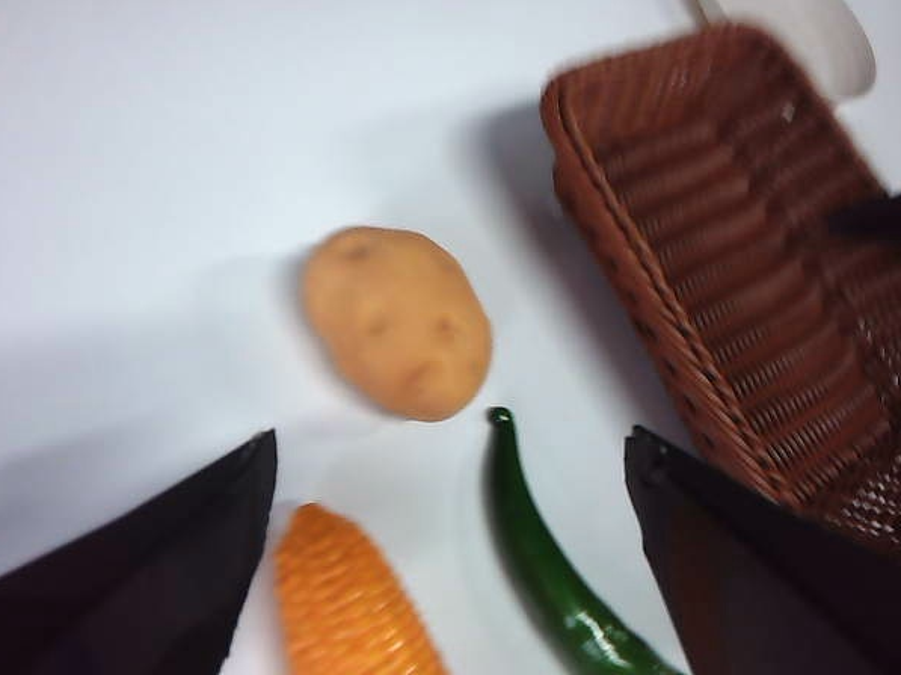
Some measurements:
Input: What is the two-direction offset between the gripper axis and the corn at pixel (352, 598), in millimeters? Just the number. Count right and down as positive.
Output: (-33, 95)
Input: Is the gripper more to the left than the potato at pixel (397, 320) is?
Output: No.
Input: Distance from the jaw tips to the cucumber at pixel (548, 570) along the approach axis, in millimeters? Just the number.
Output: 116
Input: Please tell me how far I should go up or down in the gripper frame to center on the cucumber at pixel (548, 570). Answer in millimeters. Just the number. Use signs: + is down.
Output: 128
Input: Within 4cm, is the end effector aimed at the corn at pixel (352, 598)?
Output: No.
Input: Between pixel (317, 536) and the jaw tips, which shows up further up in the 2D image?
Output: The jaw tips.
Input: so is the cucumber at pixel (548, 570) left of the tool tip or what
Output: No.
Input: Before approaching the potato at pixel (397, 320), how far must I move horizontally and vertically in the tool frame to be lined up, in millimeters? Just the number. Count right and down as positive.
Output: (-21, 22)
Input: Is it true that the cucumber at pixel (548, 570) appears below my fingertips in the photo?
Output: Yes.
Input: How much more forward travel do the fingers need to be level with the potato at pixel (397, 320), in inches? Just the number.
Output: 5.1
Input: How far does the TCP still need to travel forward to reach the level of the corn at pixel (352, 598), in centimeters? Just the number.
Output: 6.3
